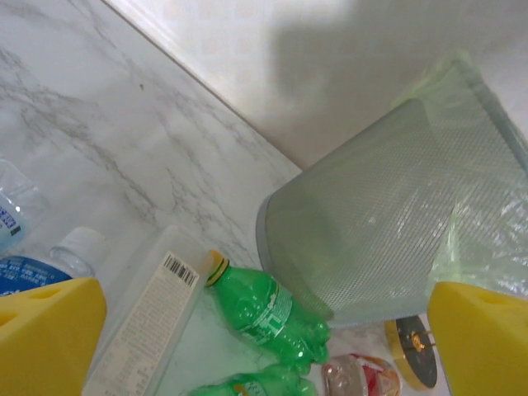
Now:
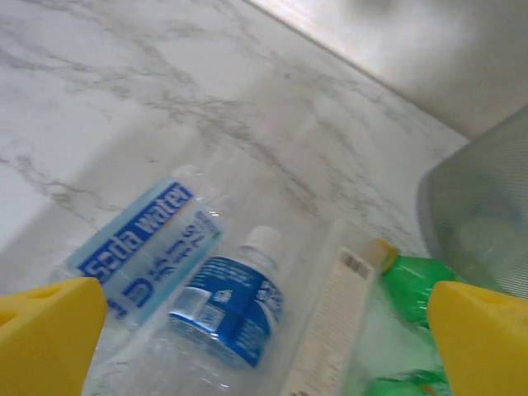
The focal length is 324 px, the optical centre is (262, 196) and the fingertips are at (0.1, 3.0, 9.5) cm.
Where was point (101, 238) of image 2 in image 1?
out of view
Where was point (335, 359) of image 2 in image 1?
[145, 365]
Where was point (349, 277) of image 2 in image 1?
[172, 282]
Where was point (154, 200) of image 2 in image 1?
out of view
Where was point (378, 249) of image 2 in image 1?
[209, 259]
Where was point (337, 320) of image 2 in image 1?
[154, 325]
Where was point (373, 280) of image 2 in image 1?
[197, 287]
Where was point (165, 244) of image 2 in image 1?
out of view
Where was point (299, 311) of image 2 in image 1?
[113, 316]
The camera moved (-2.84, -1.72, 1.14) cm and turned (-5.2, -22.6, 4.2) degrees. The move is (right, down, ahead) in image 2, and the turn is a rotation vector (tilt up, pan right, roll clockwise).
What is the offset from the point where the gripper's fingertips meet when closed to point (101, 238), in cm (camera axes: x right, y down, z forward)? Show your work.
Match in image 1: out of view, so can't triangulate
Estimated depth ~ 17.8 cm
Right of the camera ~ -9.0 cm
Down from the camera ~ 2.3 cm
From the fingertips = (right, down, depth) - fingertips = (-9.0, 2.3, 17.8) - (0.1, 3.0, 9.5) = (-9.1, -0.7, 8.3) cm
Between the fingers? no
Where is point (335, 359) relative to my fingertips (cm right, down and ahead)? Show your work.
Match in image 1: (145, 365)
Lens distortion: small
Corrected for the turn = (145, 365) rotated by (5.2, 22.6, -4.2) degrees = (290, 324)
Parallax in x = 290 - 335 = -45 px
Pixels from centre = 290 - 262 = 28 px
Depth = (focal length * move right - pixels from centre * move ahead) / parallax = (324 * (-2.84) - 28 * 1.14) / (-45) = (-920.16 - 31.92) / (-45) = -952.08 / (-45) = 21.2 cm
Right of the camera = (x - centre x) * depth / focal length = (335 - 262) * 21.2 / 324 = 4.8 cm
Down from the camera = (y - centre y) * depth / focal length = (359 - 196) * 21.2 / 324 = 10.7 cm
From the fingertips = (right, down, depth) - fingertips = (4.8, 10.7, 21.2) - (0.1, 3.0, 9.5) = (4.7, 7.7, 11.7) cm
Between the fingers? no
